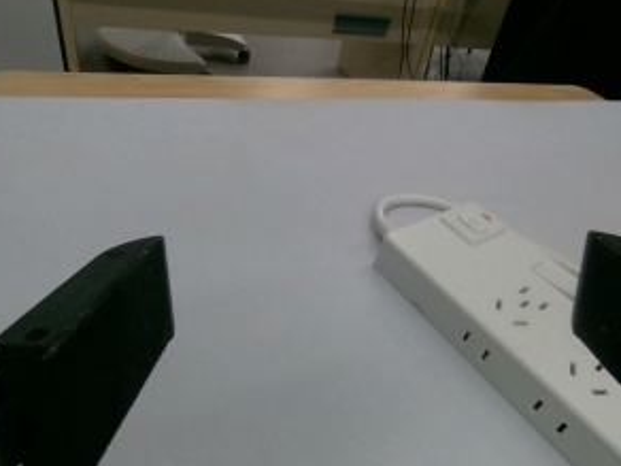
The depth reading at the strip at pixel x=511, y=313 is 23cm.
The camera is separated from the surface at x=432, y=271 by 24cm.
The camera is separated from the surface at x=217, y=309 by 23cm.
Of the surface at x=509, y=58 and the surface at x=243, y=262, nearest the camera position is the surface at x=243, y=262.
